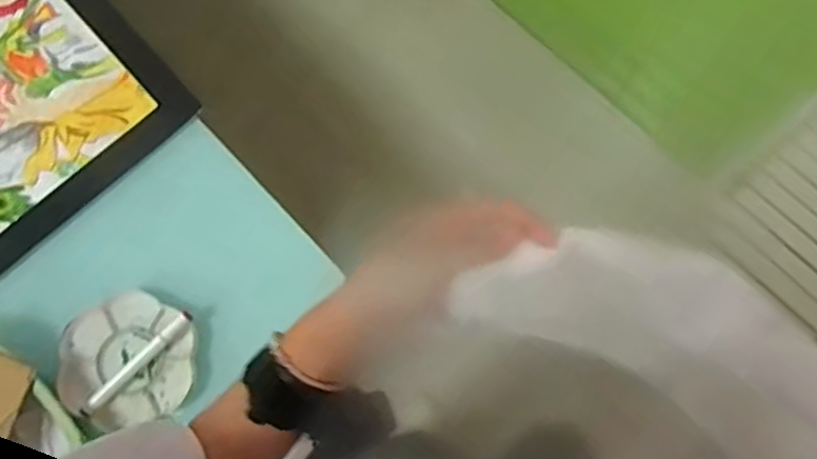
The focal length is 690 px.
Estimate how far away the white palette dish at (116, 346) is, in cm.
81.9
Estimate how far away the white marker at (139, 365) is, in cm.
80.7
